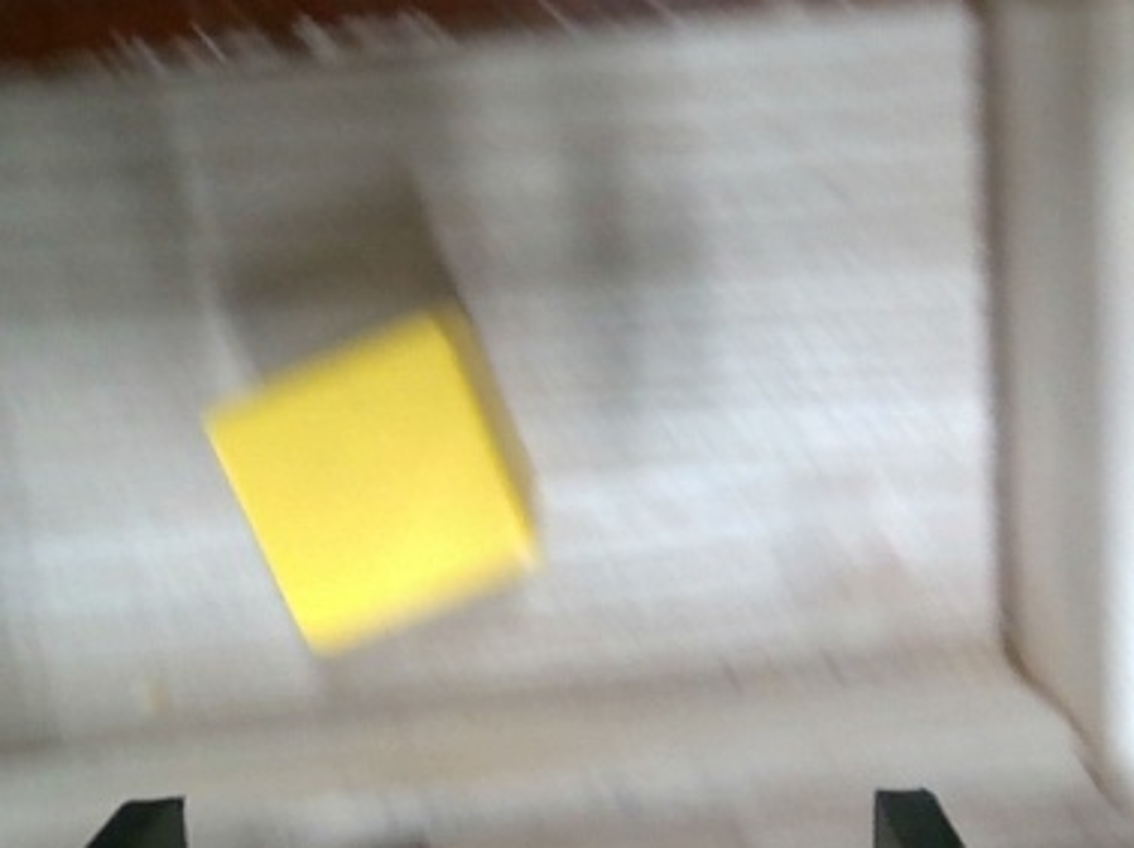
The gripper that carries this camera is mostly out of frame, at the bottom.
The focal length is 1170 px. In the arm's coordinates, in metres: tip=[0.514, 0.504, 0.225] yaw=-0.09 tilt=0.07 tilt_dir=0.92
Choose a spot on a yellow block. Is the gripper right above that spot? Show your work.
Yellow block: at (371, 467)
Spot straight below the gripper: (542, 613)
Error right in the picture ~ -0.031 m
Error up in the picture ~ 0.042 m
Picture right, in the arm's axes = (cos(yaw), sin(yaw)) = (cos(-0.09), sin(-0.09)) = (0.996, -0.090)
Picture up, in the arm's axes = (-sin(yaw), cos(yaw)) = (0.090, 0.996)
Move = error right * picture right + error up * picture up = -0.031 * (0.996, -0.090) + 0.042 * (0.090, 0.996) = (-0.027, 0.045) m
Target = tip + move = (0.514, 0.504) + (-0.027, 0.045) = (0.487, 0.549) m
Distance to move = sqrt((-0.027)**2 + 0.045**2) = 0.052 m
Lined up (within 0.02 m)? 0.052 >= 0.02, so no
